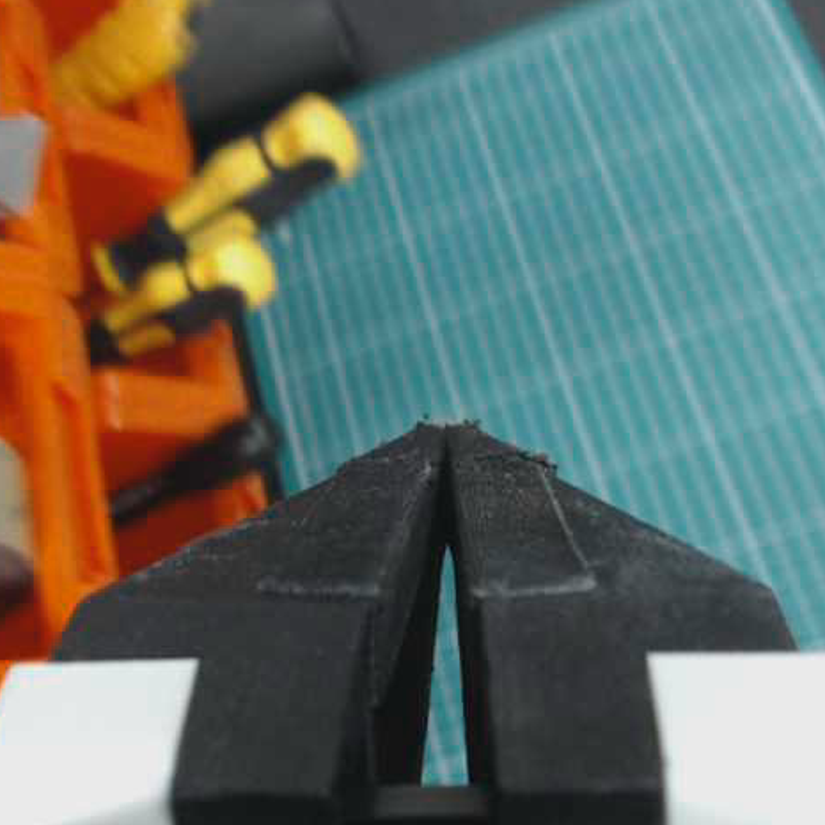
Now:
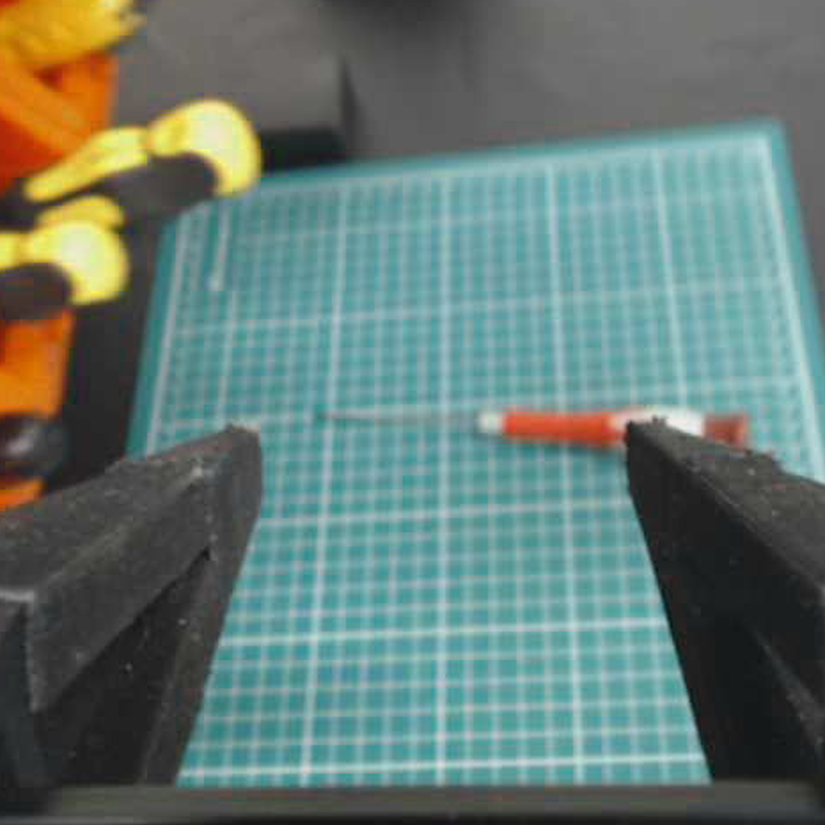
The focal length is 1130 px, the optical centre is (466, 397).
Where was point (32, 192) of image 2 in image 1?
[176, 225]
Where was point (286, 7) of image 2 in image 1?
out of view
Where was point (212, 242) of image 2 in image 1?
hidden
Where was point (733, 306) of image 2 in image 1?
[759, 124]
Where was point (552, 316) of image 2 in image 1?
[599, 180]
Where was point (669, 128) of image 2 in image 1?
out of view
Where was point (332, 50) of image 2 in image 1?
out of view
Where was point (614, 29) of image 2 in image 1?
out of view
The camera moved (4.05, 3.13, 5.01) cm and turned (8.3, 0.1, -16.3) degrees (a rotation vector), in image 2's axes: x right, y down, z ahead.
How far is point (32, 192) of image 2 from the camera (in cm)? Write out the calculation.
Match in image 1: (176, 225)
Lens distortion: small
With the camera's turn undone = (176, 225) rotated by (-8.3, -0.1, 16.3) degrees = (215, 315)
Parallax in x = 215 - 32 = 183 px
Pixels from centre = 215 - 466 = -251 px
Depth = (focal length * move right - pixels from centre * move ahead) / parallax = (1130 * 4.05 - (-251) * 5.01) / 183 = (4576.5 - (-1257.51)) / 183 = 5834.01 / 183 = 31.9 cm
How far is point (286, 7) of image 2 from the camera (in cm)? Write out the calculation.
Match in image 1: out of view, so can't triangulate
Depth by eye ≈ 62.8 cm
